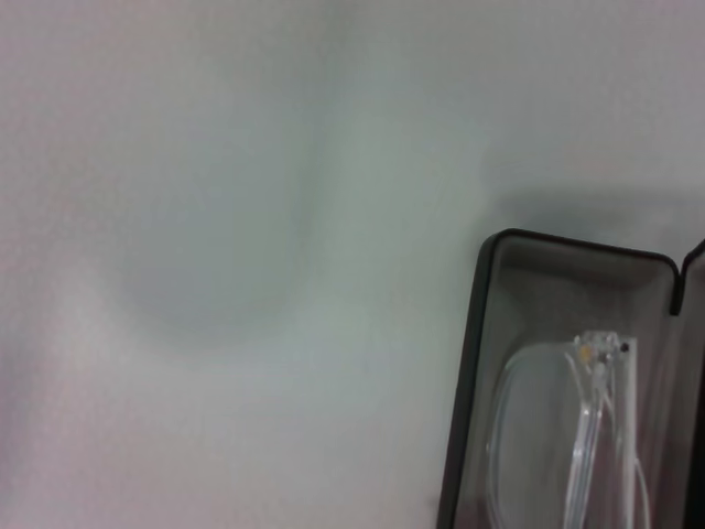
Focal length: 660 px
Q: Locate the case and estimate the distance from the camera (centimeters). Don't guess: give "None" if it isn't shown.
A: (485, 364), 24.3 centimetres
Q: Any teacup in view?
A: no
